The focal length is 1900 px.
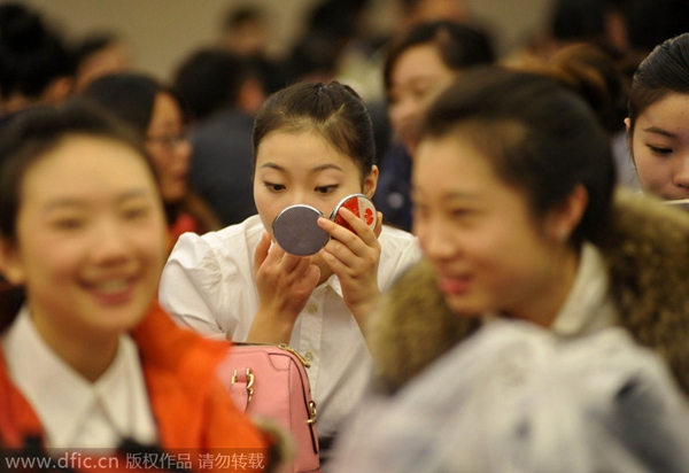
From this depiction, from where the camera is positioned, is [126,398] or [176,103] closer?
[126,398]

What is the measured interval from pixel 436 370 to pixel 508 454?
27 centimetres

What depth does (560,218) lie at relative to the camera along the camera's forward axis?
3135mm

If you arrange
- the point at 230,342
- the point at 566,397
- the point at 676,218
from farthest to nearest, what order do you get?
the point at 230,342, the point at 676,218, the point at 566,397

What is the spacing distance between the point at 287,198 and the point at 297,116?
0.73ft

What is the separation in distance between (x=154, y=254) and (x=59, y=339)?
21 centimetres

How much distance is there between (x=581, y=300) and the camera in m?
3.14

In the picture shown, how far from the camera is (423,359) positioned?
10.9 ft

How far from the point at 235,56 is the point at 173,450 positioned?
6782 mm

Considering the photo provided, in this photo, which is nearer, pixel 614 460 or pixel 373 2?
pixel 614 460

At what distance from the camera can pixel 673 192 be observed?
436 cm

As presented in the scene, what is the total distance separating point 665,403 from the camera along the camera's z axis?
2832 mm

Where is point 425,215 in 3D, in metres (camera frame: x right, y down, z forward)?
(0.13, -0.04, 3.17)

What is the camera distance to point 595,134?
10.4 ft

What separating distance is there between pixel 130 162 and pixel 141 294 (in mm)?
212

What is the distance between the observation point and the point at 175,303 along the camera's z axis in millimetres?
4562

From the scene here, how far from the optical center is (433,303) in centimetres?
343

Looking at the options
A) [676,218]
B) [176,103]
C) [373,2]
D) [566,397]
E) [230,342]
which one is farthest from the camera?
[373,2]

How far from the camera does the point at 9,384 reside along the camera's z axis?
2961 millimetres

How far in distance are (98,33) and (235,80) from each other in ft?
14.2

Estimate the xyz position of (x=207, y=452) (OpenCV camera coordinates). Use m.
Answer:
(-0.23, 0.36, 3.14)

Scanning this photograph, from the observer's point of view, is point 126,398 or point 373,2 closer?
point 126,398

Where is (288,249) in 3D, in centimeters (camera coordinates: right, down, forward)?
(-13, 3, 434)
